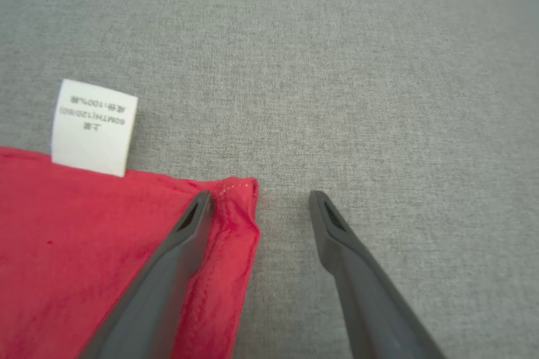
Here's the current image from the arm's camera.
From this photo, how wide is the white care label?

2.8 centimetres

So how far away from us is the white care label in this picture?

9.3 centimetres

